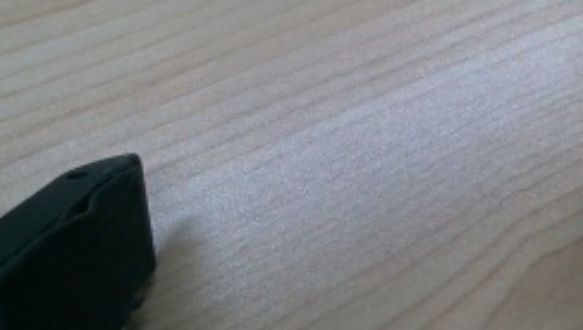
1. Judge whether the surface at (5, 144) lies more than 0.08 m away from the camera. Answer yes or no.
yes
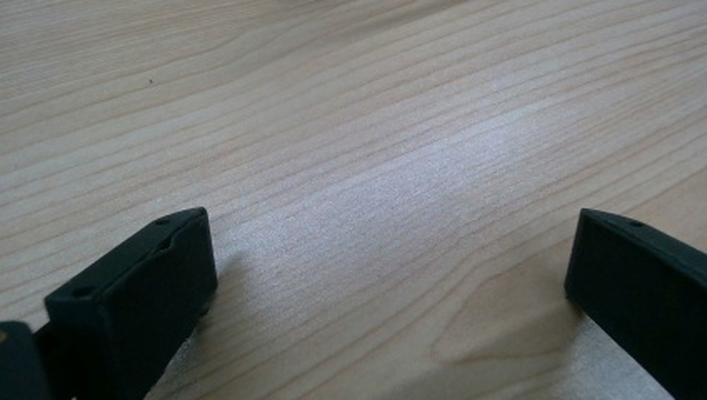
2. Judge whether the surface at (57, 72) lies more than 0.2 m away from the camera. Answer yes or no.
no
